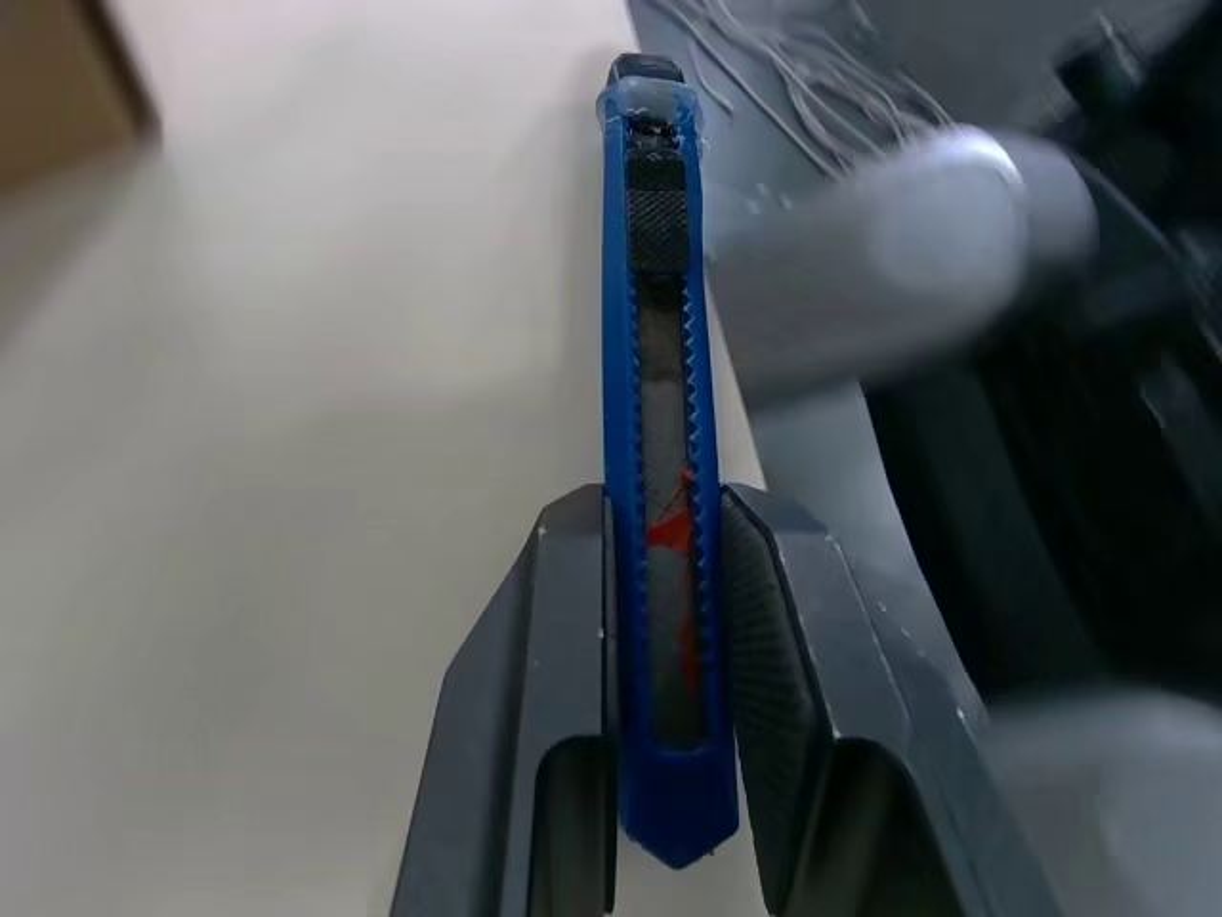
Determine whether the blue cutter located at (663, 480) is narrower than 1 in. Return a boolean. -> true
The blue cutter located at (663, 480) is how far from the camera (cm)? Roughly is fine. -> 10 cm
